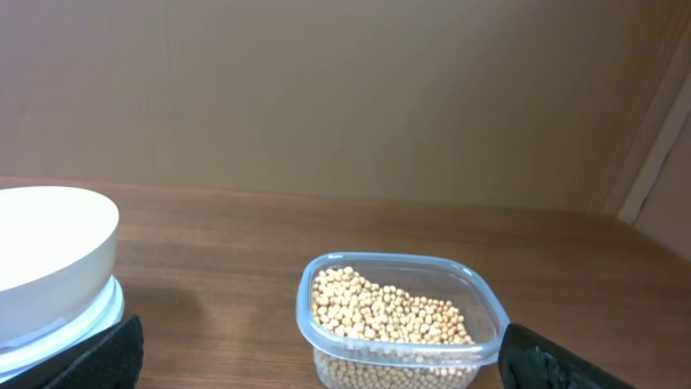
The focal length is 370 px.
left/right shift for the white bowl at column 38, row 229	Left 0.27 meters
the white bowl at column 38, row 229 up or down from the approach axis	Down
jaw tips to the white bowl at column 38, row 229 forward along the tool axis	0.23 meters
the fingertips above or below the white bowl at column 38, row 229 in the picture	Below
